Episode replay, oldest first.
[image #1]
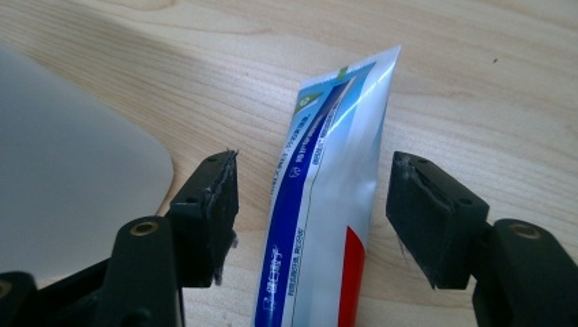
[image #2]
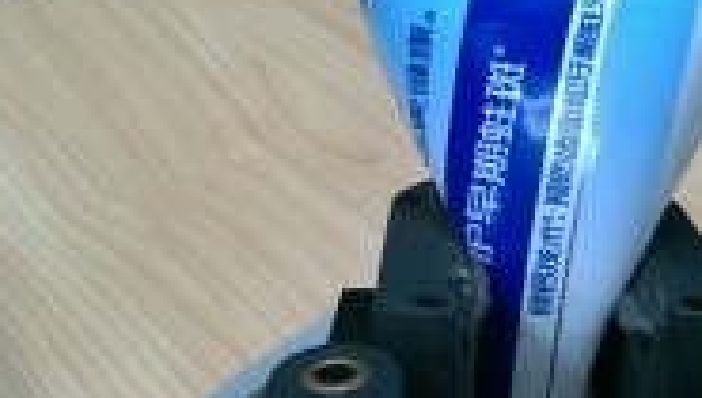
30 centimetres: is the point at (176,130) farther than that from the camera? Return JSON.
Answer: {"estimate": true}
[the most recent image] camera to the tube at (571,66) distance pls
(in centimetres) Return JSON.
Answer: {"estimate_cm": 7.2}
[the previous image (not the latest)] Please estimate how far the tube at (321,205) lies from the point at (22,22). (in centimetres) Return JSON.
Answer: {"estimate_cm": 22.5}
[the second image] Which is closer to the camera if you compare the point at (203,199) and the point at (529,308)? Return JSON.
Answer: {"estimate": "point at (529,308)"}
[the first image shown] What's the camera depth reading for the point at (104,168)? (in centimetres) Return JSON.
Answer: {"estimate_cm": 10.2}
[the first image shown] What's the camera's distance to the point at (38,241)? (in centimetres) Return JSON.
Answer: {"estimate_cm": 9.2}
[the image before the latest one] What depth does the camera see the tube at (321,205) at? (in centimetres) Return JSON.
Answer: {"estimate_cm": 11.3}
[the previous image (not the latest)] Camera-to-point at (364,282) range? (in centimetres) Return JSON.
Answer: {"estimate_cm": 13.7}
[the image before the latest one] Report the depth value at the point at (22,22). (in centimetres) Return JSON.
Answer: {"estimate_cm": 18.9}
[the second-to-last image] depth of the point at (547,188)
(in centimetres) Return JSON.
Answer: {"estimate_cm": 13.7}
